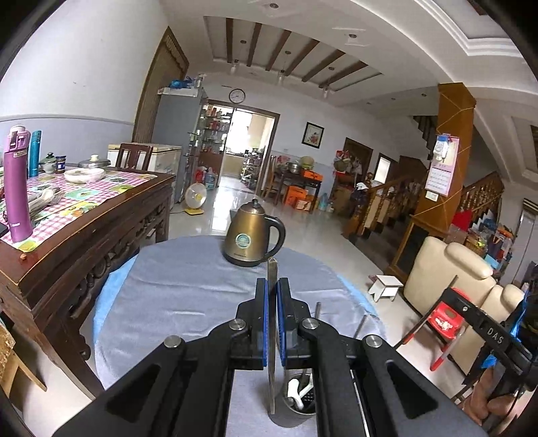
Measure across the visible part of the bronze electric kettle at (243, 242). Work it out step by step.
Physical span: about 22.0 cm
Endpoints: (228, 261), (268, 215)
Span in the image = sqrt((268 - 228)^2 + (261 - 215)^2) = 61 px
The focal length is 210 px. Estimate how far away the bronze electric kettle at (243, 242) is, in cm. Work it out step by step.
Distance = focal length * physical span / span in the image = 210 * 22.0 / 61 = 75.7 cm
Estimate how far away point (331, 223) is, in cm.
409.3
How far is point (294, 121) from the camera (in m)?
4.406
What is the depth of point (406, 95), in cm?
251.1
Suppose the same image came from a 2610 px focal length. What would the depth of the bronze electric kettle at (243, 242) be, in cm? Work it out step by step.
Distance = focal length * physical span / span in the image = 2610 * 22.0 / 61 = 941.3 cm
